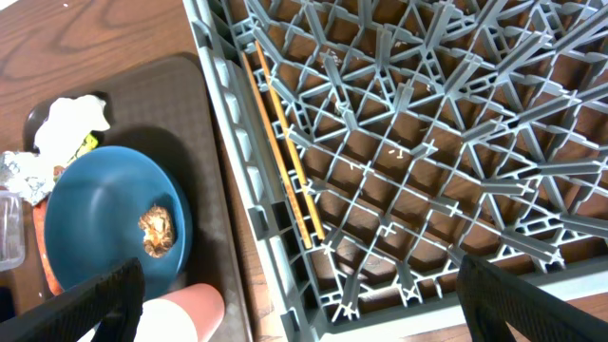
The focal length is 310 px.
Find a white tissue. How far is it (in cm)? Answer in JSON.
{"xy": [77, 118], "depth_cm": 41.9}
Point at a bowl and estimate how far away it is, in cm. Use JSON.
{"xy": [112, 183], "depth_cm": 41.2}
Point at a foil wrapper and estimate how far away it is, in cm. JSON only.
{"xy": [26, 171], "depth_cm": 42.1}
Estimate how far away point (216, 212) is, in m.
0.385
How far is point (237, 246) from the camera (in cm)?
37.9
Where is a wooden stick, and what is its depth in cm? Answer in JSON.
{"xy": [300, 172], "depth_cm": 33.9}
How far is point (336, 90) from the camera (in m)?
0.340
